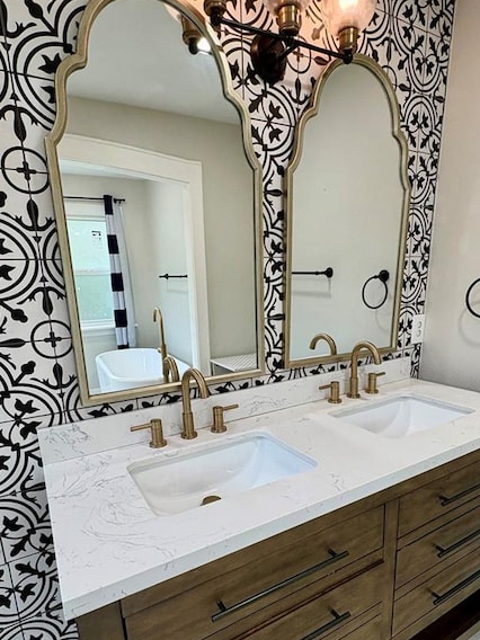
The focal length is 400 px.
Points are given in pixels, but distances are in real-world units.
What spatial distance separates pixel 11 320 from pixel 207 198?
2.29ft

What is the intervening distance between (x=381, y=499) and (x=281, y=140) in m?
1.19

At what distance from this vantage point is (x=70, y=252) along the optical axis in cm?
114

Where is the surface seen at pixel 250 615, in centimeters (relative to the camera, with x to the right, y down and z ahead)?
(2, 68, 83)

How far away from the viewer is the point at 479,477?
1242 millimetres

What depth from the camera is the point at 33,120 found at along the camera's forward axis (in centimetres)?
109

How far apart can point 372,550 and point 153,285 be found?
3.28ft

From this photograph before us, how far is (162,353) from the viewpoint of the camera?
4.27 feet

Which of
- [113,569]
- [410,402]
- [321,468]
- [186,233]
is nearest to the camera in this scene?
[113,569]

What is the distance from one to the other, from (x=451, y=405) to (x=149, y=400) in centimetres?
115

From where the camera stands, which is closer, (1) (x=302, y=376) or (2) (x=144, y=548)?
(2) (x=144, y=548)

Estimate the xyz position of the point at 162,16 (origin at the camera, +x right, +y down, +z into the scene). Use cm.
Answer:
(-21, -82, 125)

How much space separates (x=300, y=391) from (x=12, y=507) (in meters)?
1.04

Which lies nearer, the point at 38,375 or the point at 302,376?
the point at 38,375

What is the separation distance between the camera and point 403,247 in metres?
1.81

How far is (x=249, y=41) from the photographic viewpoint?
4.53 ft

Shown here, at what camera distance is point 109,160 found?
121cm

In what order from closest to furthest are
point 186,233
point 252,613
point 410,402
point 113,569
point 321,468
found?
point 113,569 < point 252,613 < point 321,468 < point 186,233 < point 410,402

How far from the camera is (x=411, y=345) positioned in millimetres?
1922

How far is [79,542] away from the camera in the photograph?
758 mm

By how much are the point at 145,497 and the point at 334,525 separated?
49 centimetres

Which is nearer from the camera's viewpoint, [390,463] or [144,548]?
[144,548]

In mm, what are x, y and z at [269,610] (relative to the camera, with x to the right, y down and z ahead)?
(70, 682, 853)
